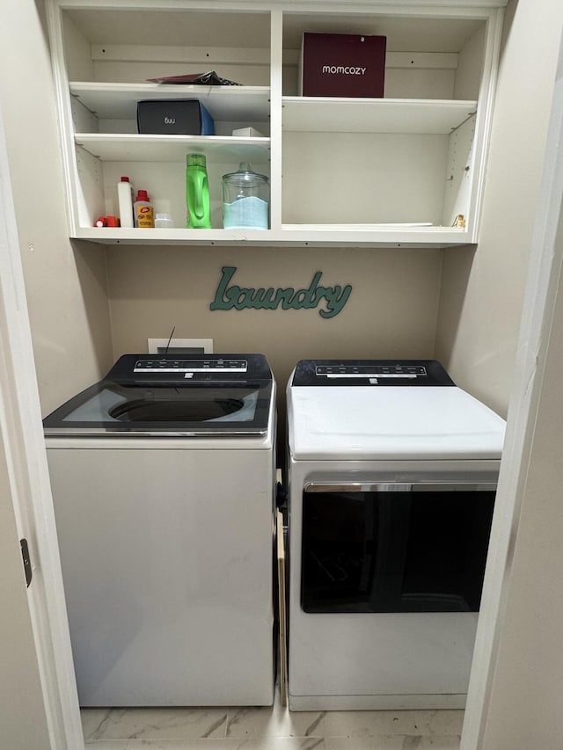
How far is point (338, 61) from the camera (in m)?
1.460
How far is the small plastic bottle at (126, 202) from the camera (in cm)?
165.1
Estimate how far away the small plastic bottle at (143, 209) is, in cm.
163.9
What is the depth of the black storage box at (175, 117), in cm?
148.2
